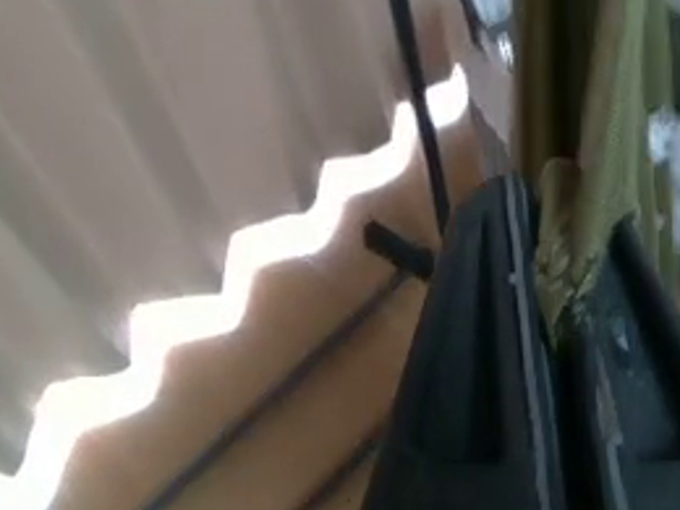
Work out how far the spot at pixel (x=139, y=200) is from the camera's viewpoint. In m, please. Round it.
1.2 m
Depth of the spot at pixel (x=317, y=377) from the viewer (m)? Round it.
1.2 m
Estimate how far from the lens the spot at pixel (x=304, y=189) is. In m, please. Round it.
1.4 m
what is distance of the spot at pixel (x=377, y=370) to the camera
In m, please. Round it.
1.2 m
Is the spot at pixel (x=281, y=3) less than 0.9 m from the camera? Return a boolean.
false
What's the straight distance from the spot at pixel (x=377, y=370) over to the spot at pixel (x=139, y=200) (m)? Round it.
0.4 m
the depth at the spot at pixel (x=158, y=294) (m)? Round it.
1.3 m
